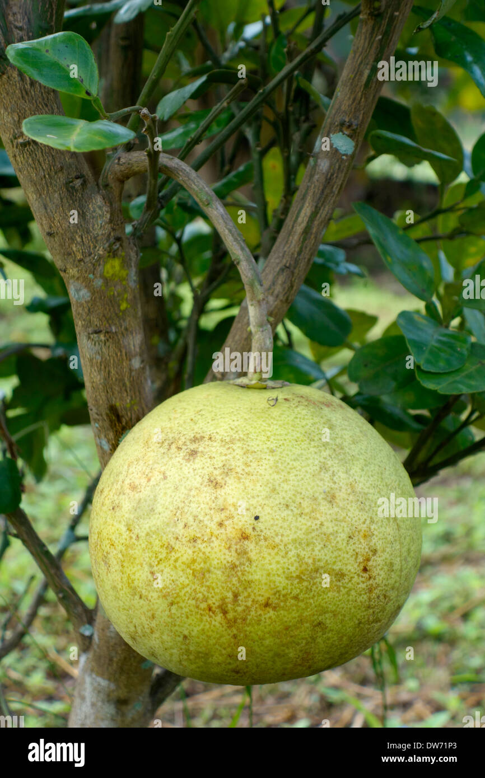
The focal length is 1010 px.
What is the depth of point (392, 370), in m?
0.72
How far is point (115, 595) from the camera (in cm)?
56.1
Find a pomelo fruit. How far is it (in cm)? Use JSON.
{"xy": [253, 534], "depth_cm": 52.0}
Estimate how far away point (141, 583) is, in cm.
54.1
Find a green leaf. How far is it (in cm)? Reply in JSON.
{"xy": [75, 133], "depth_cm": 48.4}
